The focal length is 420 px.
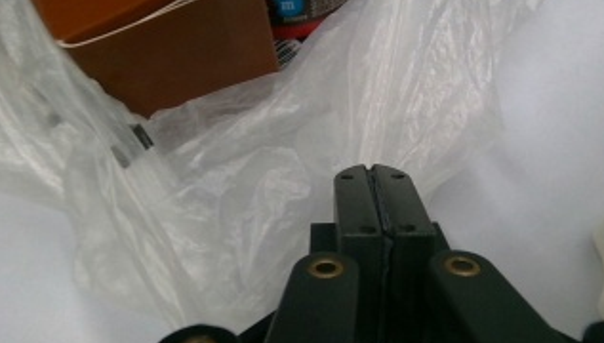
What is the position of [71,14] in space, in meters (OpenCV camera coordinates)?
(-0.048, -0.033, 0.091)

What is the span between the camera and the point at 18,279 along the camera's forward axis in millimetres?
124

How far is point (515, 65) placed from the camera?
145 millimetres

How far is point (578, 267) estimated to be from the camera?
11.2 centimetres

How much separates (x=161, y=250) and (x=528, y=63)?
0.138m

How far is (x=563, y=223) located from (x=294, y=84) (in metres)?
0.091

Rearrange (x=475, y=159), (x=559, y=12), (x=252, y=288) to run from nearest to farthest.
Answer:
1. (x=252, y=288)
2. (x=475, y=159)
3. (x=559, y=12)

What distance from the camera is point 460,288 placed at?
0.062m

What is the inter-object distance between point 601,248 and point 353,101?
0.082 metres

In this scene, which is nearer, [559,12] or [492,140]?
[492,140]

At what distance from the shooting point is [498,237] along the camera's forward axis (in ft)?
0.384

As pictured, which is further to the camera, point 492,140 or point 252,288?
point 492,140

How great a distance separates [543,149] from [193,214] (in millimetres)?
110

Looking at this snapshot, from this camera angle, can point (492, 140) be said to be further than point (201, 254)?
Yes

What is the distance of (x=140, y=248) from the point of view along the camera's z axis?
0.338ft

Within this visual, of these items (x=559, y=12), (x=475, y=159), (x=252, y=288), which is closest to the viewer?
(x=252, y=288)

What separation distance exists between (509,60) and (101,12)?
0.131m

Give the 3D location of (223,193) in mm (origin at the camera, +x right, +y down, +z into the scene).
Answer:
(-20, 6, 111)

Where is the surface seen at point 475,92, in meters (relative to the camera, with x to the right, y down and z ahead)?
(0.055, -0.025, 0.128)

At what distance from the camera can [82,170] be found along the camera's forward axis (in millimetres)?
114

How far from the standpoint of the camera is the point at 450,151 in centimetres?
11.5

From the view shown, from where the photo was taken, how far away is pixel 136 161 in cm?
11.1
